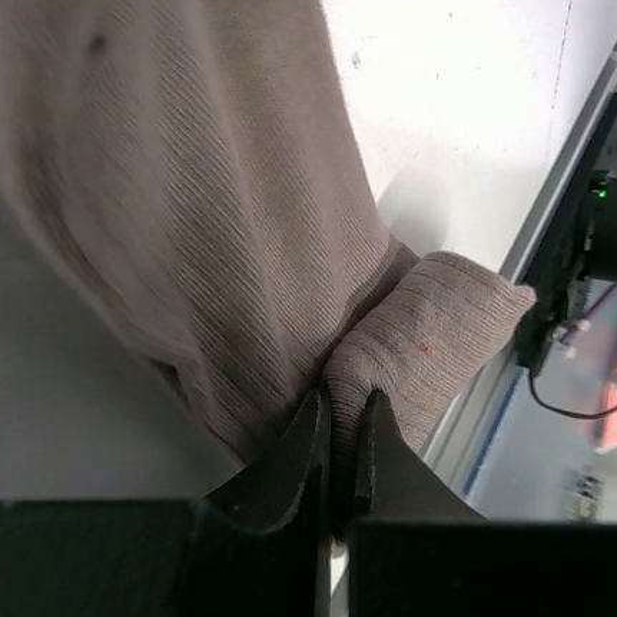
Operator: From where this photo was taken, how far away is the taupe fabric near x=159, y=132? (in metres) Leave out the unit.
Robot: 0.089
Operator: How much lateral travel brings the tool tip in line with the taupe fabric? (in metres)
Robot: 0.029 to the left
